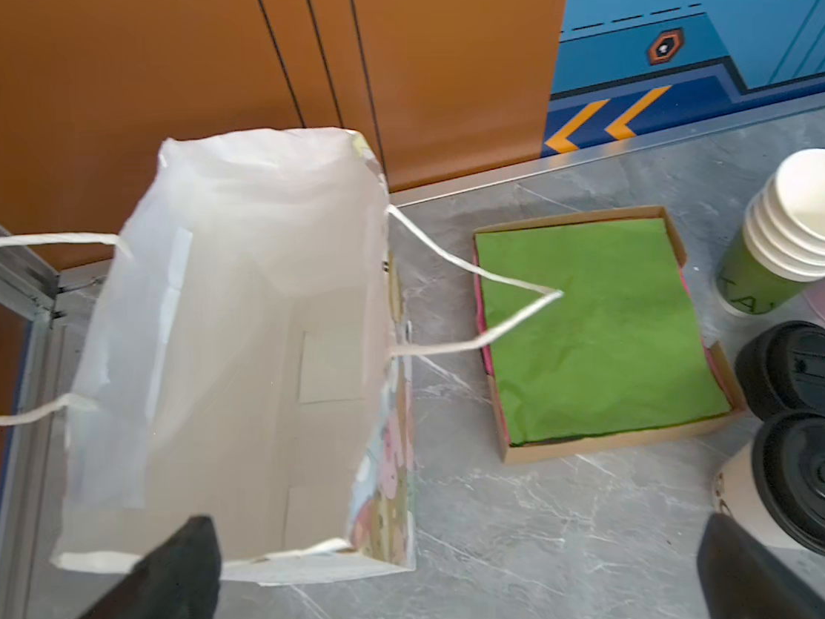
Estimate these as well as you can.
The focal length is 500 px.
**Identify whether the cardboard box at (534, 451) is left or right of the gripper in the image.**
right

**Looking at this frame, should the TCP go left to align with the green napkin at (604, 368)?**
no

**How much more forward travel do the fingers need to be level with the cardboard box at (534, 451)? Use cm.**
24.1 cm

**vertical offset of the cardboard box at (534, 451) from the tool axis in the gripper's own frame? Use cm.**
down: 23.3 cm

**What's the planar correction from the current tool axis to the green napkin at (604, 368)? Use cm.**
right: 12.7 cm and down: 19.4 cm

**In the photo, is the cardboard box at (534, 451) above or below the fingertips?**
above

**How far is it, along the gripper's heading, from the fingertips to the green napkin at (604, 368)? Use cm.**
29.4 cm

